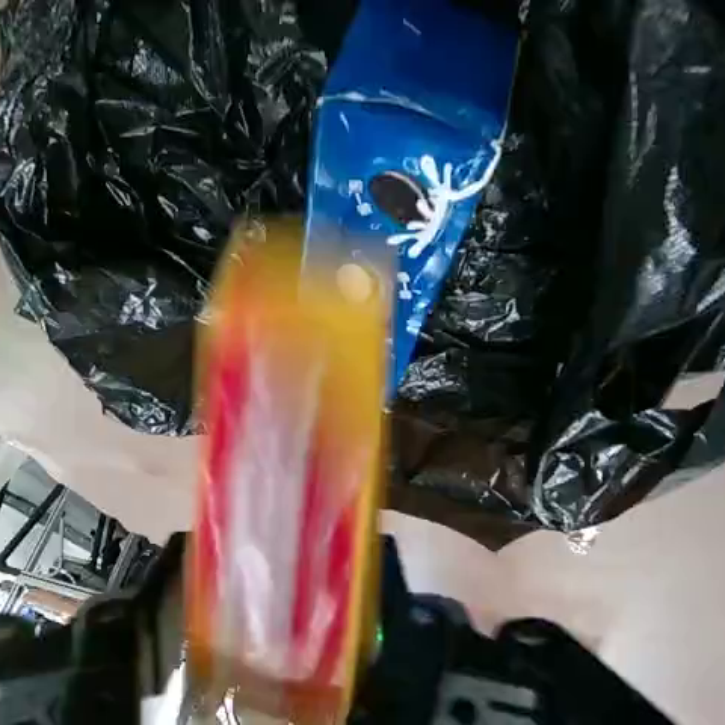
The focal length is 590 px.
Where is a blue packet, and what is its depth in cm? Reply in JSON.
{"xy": [411, 117], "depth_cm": 16.5}
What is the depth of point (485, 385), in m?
0.33
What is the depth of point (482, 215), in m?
0.24
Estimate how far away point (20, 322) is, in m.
0.47
